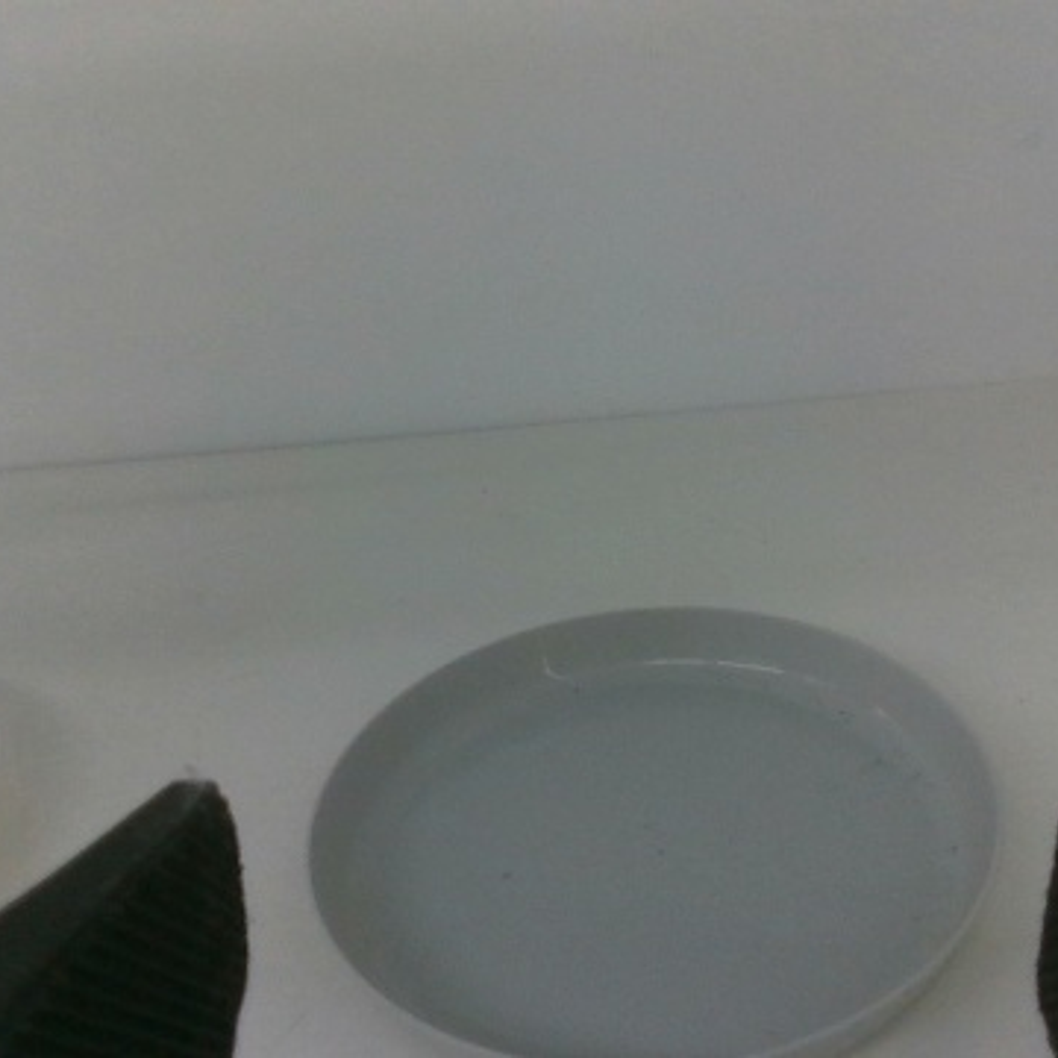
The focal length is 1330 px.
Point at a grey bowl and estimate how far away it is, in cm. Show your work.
Position in the image: (653, 827)
Edges: (312, 833), (994, 833)
Size in pixels = 994 - 312 = 682 px
True size ≈ 18.2 cm
Distance = focal length · true size / size in pixels = 1330 · 18.2 / 682 = 35.5 cm
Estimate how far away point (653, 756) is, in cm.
40.3
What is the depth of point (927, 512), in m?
0.53
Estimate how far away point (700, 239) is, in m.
0.60
